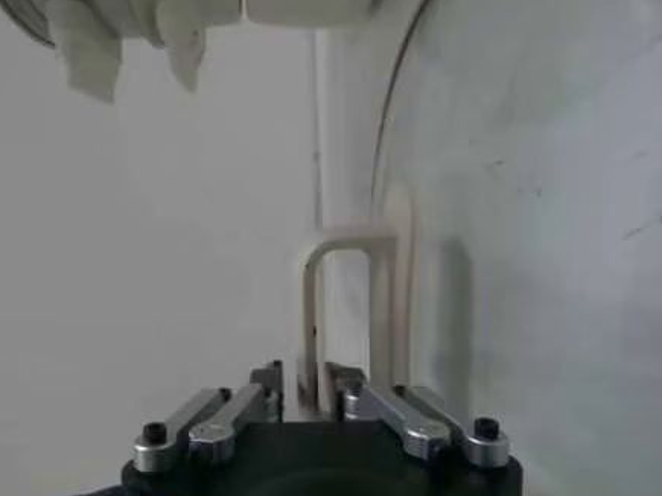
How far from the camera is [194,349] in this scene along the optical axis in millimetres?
636

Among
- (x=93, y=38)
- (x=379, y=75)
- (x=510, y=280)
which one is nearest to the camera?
(x=510, y=280)

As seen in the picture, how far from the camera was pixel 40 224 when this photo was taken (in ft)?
1.939

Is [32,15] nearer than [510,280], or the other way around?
[510,280]

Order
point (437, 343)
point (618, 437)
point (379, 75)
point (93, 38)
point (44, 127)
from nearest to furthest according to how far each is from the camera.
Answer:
point (618, 437), point (437, 343), point (93, 38), point (379, 75), point (44, 127)

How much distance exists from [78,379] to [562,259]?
2.077ft

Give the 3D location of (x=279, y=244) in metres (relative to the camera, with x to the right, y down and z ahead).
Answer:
(-0.068, -0.005, 0.641)

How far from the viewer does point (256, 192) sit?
631mm

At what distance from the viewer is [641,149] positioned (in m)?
0.124

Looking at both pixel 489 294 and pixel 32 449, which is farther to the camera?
pixel 32 449

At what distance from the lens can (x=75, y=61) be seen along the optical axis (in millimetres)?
266

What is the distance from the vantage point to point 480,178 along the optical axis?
199mm

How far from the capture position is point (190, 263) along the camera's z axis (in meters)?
0.626

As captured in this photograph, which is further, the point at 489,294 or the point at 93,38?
the point at 93,38

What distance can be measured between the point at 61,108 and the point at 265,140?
253 millimetres

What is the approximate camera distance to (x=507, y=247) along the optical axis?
18.4 cm

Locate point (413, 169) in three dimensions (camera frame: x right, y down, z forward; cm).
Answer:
(4.2, -4.1, 26.7)

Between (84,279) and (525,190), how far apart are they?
580mm

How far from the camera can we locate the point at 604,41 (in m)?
0.133

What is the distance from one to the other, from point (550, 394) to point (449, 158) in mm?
106

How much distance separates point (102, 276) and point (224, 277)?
155 mm

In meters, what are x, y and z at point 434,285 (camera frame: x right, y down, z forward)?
(0.050, 0.018, 0.250)

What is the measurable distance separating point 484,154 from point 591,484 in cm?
11.4
